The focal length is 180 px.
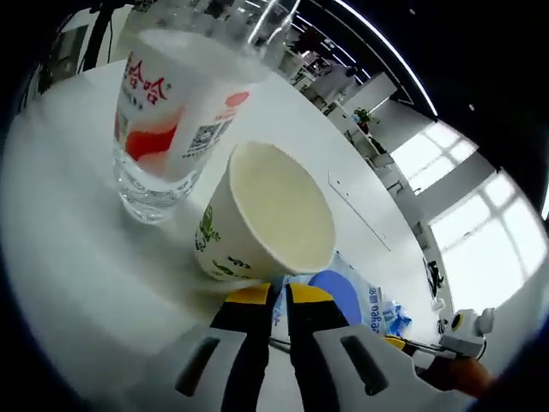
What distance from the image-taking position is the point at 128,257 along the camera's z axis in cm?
8.5

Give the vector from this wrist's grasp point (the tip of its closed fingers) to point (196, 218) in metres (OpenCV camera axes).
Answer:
(-0.066, -0.039, 0.014)

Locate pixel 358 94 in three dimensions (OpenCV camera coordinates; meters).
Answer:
(2.420, -3.369, 4.455)

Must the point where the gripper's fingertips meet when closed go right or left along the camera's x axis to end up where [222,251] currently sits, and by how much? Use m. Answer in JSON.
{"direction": "left", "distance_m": 0.025}

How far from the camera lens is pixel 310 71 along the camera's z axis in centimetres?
237.9

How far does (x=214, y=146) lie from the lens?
0.079 m

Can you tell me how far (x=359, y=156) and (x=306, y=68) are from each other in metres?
2.518

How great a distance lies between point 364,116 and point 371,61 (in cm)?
320.0

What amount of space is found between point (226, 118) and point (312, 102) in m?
2.805

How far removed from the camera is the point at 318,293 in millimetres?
92

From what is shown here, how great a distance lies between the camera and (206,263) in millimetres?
105

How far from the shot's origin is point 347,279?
0.680ft

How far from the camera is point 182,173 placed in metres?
0.073

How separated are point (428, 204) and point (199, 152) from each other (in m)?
3.367

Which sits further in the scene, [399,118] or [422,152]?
[399,118]

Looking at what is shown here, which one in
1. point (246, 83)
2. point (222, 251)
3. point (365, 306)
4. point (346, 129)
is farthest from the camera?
point (346, 129)

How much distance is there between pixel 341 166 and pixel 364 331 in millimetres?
485

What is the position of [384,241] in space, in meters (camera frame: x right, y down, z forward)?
(0.288, 0.102, 0.434)

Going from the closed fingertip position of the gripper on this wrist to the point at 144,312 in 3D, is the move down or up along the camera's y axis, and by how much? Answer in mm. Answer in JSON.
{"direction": "down", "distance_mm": 18}

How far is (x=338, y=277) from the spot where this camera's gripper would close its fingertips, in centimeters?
10.5

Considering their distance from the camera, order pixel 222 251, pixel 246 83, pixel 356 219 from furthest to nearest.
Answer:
pixel 356 219 > pixel 222 251 > pixel 246 83

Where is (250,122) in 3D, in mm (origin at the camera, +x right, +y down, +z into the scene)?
(-50, -136, 277)

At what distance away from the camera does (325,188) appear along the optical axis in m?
0.332

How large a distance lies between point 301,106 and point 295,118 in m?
0.173

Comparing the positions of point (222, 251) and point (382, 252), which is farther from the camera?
point (382, 252)

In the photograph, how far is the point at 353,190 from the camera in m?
0.447

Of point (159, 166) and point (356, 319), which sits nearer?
point (159, 166)
